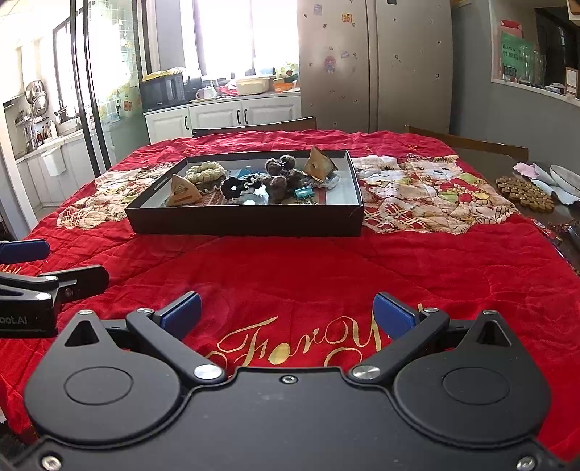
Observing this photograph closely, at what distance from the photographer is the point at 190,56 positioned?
1.99m

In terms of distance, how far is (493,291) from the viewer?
0.695 ft

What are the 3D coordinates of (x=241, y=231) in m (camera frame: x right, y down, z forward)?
(-0.057, 0.004, 0.326)

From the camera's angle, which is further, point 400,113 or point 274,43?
point 274,43

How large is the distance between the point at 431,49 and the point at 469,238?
4.726 feet

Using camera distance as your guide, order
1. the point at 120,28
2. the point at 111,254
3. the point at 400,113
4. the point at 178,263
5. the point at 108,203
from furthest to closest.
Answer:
the point at 120,28
the point at 400,113
the point at 108,203
the point at 111,254
the point at 178,263

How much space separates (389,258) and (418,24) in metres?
1.53

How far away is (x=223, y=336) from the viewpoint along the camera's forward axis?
0.20 meters

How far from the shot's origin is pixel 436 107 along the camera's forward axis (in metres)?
1.30

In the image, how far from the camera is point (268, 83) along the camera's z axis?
6.165 ft

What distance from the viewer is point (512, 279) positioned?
220 millimetres

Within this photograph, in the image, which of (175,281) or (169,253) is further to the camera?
(169,253)

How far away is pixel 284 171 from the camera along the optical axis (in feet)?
1.33

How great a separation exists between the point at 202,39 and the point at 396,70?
179.3 cm

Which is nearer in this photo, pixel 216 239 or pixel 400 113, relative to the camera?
pixel 216 239

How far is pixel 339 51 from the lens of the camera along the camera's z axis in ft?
4.05

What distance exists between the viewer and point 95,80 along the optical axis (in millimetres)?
1427

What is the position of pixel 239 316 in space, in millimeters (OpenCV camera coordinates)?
(-42, 76, 223)

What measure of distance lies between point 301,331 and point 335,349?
3.2cm

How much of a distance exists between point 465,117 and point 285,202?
1.45m

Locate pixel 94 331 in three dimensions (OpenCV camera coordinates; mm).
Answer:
(-59, 32, 62)

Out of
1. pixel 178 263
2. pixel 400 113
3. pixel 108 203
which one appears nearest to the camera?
pixel 178 263

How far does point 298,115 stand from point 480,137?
122.1 cm
